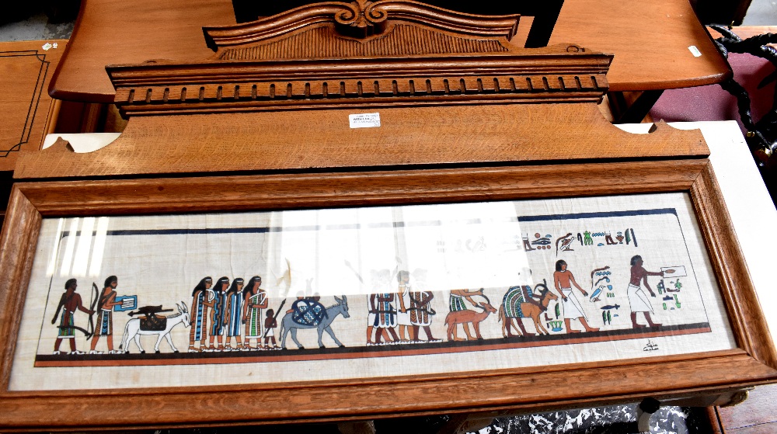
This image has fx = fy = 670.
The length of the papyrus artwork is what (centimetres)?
around 98.0 cm
